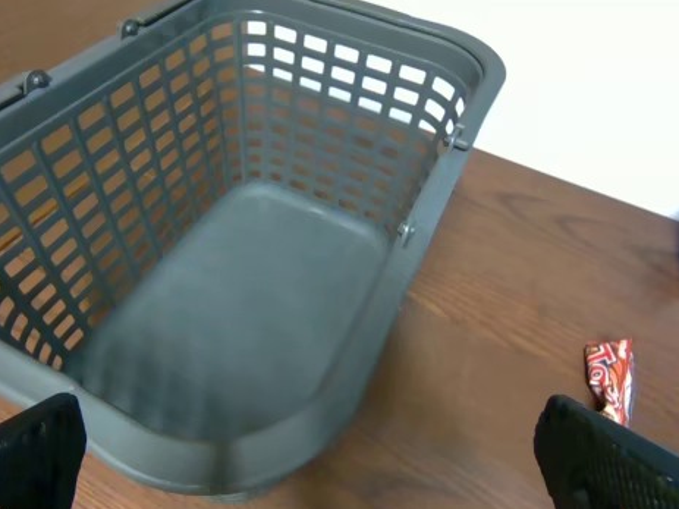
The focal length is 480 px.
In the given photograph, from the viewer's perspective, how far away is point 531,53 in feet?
2.185

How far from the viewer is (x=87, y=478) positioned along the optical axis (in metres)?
0.407

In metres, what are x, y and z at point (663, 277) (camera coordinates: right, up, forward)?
(0.422, -0.031, 0.647)

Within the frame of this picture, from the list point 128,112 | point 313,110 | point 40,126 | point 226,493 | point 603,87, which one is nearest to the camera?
point 226,493

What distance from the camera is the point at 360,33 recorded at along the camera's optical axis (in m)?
0.461

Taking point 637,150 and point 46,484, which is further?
point 637,150

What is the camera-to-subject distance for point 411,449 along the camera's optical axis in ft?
1.513

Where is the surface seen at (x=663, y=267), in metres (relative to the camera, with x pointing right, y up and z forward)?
(0.431, -0.018, 0.661)

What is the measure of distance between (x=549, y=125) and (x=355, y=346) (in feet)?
2.056

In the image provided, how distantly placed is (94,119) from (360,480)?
398mm

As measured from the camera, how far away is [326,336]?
0.510m

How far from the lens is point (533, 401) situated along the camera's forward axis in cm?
51.1

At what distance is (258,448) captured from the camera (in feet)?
0.594

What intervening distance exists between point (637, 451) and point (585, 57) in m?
0.693

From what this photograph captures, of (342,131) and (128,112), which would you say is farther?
(342,131)

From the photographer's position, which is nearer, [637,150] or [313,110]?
[313,110]

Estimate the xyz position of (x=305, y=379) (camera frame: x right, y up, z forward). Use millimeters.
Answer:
(-35, -125, 476)

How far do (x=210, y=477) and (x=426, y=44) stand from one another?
16.06 inches

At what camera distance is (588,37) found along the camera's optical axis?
24.55 inches

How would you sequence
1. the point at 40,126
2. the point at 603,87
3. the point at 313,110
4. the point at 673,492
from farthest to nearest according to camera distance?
1. the point at 603,87
2. the point at 313,110
3. the point at 40,126
4. the point at 673,492

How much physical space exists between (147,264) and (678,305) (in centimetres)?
64.6

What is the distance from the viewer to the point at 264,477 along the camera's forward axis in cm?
17.5

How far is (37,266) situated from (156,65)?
0.208 metres
